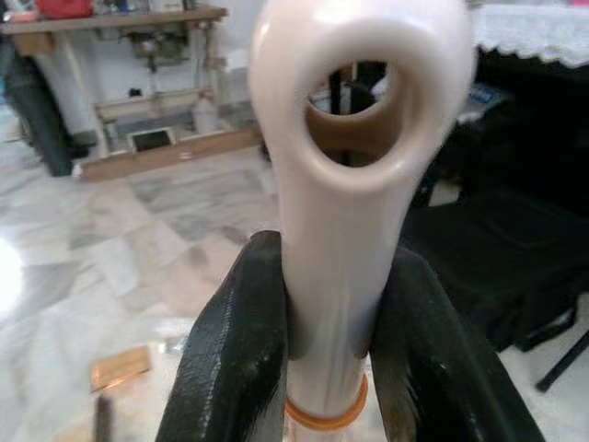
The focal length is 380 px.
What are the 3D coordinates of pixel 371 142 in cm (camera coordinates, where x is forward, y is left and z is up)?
(6.7, -1.3, 1.4)

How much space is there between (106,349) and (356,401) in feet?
3.662

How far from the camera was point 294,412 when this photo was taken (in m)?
0.097

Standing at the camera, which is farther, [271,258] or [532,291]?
[532,291]

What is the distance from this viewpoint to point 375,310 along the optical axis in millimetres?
75

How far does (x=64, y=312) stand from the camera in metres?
1.136

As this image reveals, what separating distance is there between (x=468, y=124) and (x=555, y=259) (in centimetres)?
45.3

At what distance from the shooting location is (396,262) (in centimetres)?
7.8

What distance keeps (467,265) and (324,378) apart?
36.39 inches

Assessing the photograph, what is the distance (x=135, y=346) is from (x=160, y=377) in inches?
5.10

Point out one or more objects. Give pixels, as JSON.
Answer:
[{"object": "cream broom handle", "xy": [342, 185]}]

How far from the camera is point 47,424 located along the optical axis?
871 mm

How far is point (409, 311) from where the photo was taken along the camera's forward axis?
68 mm

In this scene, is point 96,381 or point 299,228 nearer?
point 299,228

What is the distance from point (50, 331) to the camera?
1.079 meters

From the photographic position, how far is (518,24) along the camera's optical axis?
101.3 centimetres

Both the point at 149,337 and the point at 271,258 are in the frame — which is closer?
the point at 271,258

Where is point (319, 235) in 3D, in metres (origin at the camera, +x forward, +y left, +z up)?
(0.061, -0.004, -0.003)
